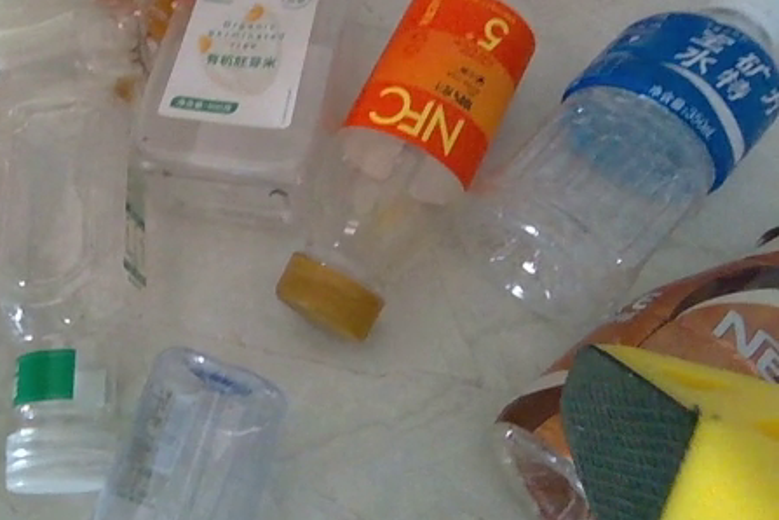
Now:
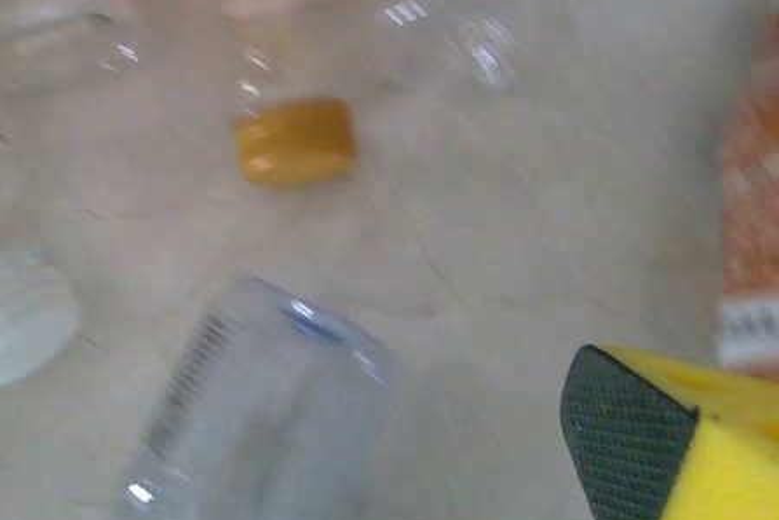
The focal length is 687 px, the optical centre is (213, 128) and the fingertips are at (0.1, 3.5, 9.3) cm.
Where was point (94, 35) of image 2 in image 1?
[265, 199]
